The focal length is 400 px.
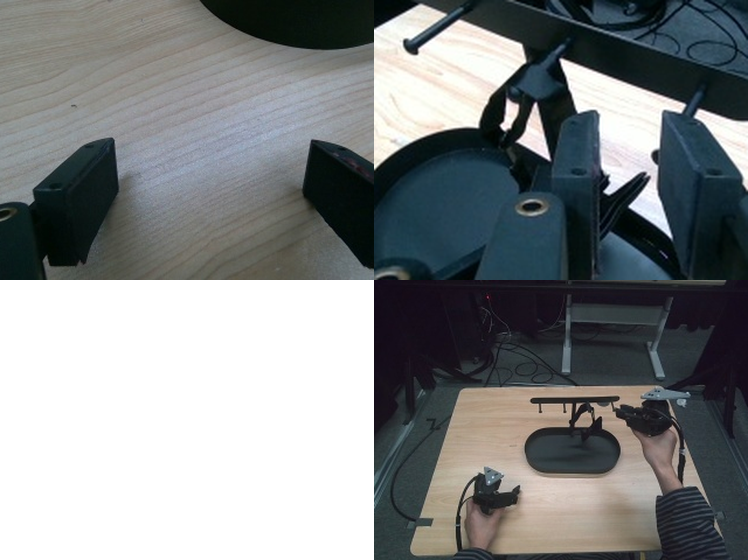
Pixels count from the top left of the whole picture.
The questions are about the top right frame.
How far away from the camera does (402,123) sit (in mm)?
444

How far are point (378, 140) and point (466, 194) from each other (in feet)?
0.441

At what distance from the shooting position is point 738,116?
0.156 meters

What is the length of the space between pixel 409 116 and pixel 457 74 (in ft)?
0.260

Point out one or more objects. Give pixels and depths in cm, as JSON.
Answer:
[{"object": "tray", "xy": [429, 215], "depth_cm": 35.4}]

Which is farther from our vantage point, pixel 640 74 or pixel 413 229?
pixel 413 229

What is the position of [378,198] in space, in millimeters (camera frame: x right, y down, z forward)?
(-160, 52, 368)

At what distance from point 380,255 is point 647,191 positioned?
0.737 ft

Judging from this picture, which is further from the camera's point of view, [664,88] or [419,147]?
[419,147]

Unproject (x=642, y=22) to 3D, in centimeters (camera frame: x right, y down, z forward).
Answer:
(33.6, -48.1, 159.9)

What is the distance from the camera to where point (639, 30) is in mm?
1596

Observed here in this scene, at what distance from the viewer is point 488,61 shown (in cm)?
50.2

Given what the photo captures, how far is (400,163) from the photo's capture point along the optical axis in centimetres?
37.7

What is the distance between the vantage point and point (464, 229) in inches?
13.35

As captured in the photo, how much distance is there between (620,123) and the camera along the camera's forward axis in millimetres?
399

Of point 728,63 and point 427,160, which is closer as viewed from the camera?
point 427,160

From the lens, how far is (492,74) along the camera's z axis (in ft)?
1.588

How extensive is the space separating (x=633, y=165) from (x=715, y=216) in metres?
0.292
